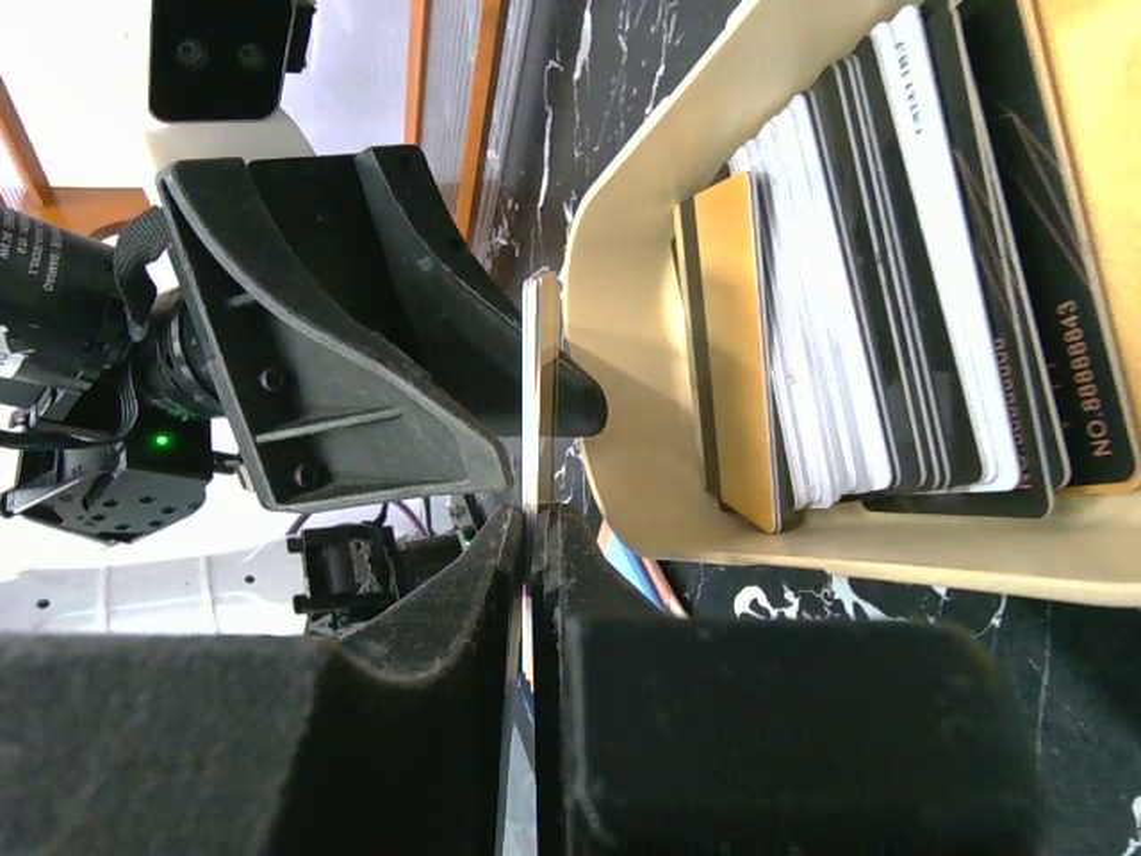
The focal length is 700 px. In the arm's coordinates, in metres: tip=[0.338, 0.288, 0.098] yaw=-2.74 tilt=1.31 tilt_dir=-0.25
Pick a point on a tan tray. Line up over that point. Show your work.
Tan tray: at (1079, 553)
Going straight down, the gripper lands at: (766, 485)
Offset right in the image ≈ 0.079 m
Offset up in the image ≈ 0.017 m, ignoring height (the point only appears below the landing spot because of the viewpoint)
Image right, in the arm's axes = (cos(yaw), sin(yaw)) = (cos(-2.74), sin(-2.74)) = (-0.920, -0.391)
Image up, in the arm's axes = (-sin(yaw), cos(yaw)) = (0.391, -0.920)
Move = offset right × image right + offset up × image up = 0.079 × (-0.920, -0.391) + 0.017 × (0.391, -0.920) = (-0.066, -0.047) m
New position = tip + move = (0.338, 0.288) + (-0.066, -0.047) = (0.272, 0.241) m
Length of the move = √((-0.066)² + (-0.047)²) = 0.081 m
Lined up already (within 0.02 m)? 0.081 ≥ 0.02, so no
